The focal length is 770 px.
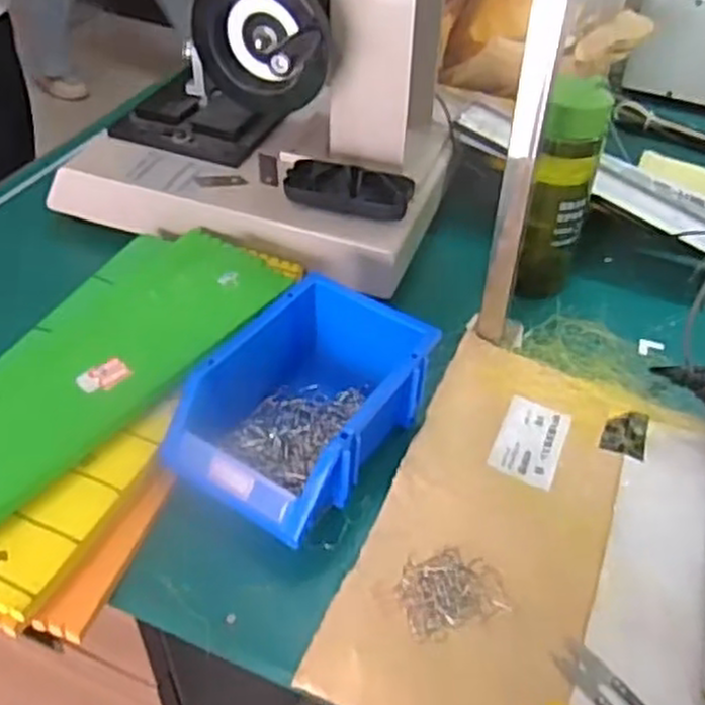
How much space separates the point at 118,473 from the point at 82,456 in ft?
0.09

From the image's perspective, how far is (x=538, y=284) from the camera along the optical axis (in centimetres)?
69.5

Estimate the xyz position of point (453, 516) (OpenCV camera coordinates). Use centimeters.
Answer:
(7.2, 11.5, 54.2)

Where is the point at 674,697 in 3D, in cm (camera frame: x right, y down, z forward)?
(19.4, 20.8, 46.4)

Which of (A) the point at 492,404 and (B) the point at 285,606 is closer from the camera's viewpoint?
(B) the point at 285,606

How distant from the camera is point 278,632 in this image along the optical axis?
0.49 m

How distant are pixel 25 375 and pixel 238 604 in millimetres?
219

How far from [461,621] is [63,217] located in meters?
0.54

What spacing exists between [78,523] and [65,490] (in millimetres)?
26

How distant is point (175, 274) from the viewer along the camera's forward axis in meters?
0.64

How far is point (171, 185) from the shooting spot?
71.0cm

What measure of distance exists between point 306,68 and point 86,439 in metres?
0.34

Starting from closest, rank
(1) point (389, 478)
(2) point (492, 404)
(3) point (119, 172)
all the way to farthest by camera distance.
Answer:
(1) point (389, 478), (2) point (492, 404), (3) point (119, 172)

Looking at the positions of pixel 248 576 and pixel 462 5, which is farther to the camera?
pixel 462 5

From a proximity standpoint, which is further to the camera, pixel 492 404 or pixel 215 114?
pixel 215 114

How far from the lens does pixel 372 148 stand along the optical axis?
699 mm

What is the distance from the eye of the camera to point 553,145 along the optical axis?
613 millimetres

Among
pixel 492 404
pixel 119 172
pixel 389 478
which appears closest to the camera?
pixel 389 478

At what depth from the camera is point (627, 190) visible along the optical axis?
2.436 ft

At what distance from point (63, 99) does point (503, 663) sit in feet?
8.36

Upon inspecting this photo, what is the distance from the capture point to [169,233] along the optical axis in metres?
0.72

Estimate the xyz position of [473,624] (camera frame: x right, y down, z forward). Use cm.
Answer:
(7.7, 17.1, 49.0)

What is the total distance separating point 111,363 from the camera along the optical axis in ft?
1.83
